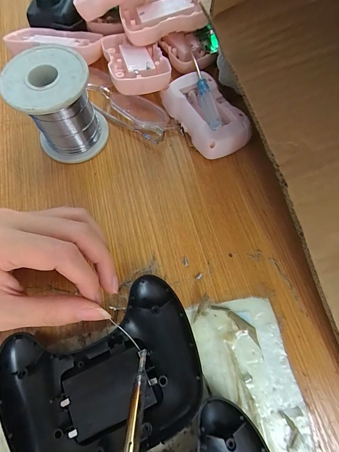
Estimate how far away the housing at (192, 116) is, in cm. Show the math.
Edge pixels: (177, 78), (235, 151)
Physical size across the line of sight ≈ 8.7 cm
Size in the image = √((235 - 177)² + (151 - 78)²) = 93 px
Focal length ≈ 250 px
Depth = focal length × physical size / size in the image = 250 × 8.7 / 93 = 23.4 cm
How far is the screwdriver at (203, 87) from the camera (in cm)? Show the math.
Edge pixels: (187, 42), (220, 127)
Physical size across the line of sight ≈ 8.2 cm
Size in the image = √((220 - 187)² + (127 - 42)²) = 91 px
Depth = focal length × physical size / size in the image = 250 × 8.2 / 91 = 22.5 cm
